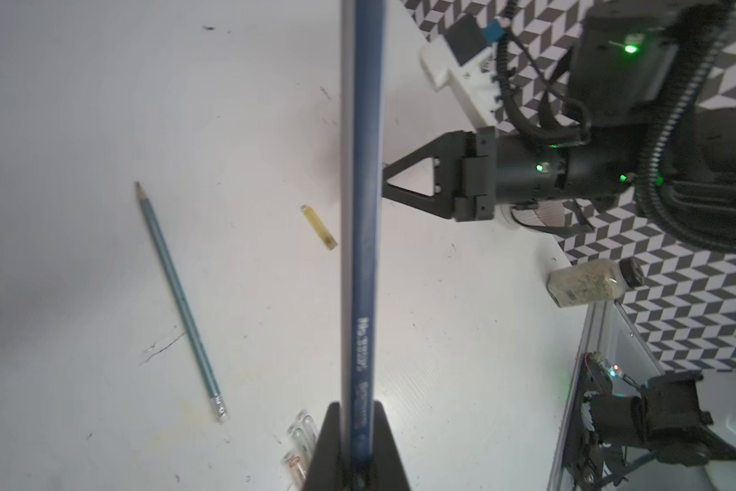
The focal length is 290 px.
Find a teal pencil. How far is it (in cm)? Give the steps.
Pixel: (148, 211)
Edges: (137, 182), (224, 420)
Apparent span = √((224 - 137)² + (420 - 182)²) = 253 px
True span ≈ 18.9 cm
Depth = focal length · true span / apparent span = 290 · 18.9 / 253 = 21.7 cm
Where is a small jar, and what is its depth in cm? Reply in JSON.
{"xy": [596, 280], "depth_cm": 45.1}
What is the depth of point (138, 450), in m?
0.192
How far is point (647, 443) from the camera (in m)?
0.362
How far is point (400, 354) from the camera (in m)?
0.317
